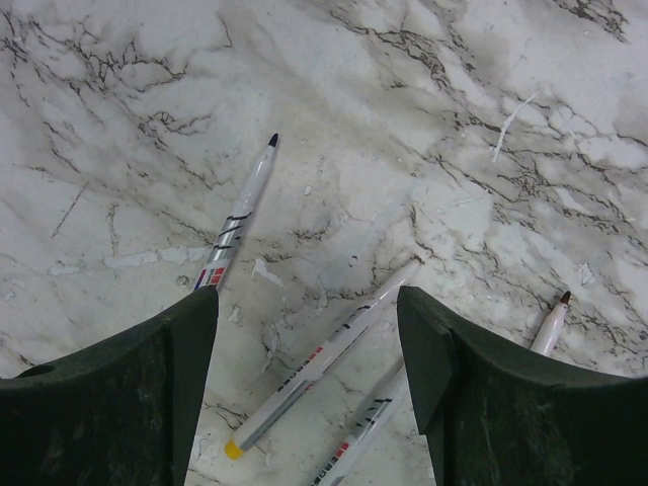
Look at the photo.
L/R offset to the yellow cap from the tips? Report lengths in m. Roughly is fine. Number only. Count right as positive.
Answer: -0.04
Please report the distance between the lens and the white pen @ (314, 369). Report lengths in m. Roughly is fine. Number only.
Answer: 0.19
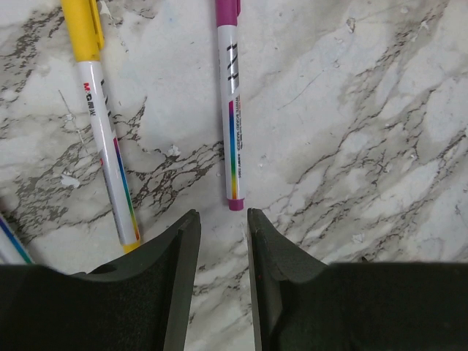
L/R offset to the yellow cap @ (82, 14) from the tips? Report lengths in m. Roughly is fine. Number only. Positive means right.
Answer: -0.06
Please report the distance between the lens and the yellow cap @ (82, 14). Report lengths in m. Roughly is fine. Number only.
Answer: 0.13
